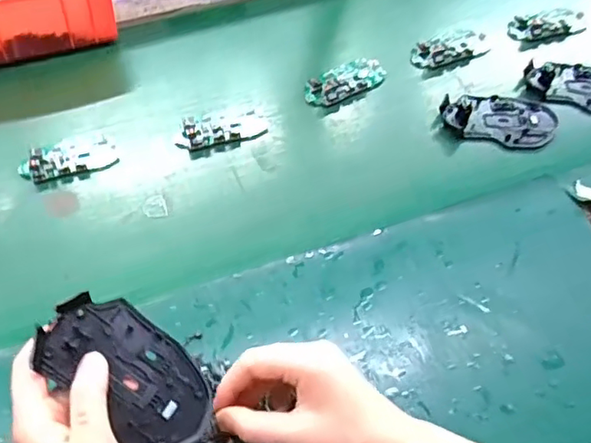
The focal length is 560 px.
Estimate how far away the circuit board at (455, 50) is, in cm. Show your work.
Edge pixels: (410, 62), (487, 39)
Real span ≈ 9.4 cm
Span in the image = √((487 - 410)² + (62 - 39)²) = 80 px
Depth = focal length × real span / span in the image = 560 × 9.4 / 80 = 65.8 cm
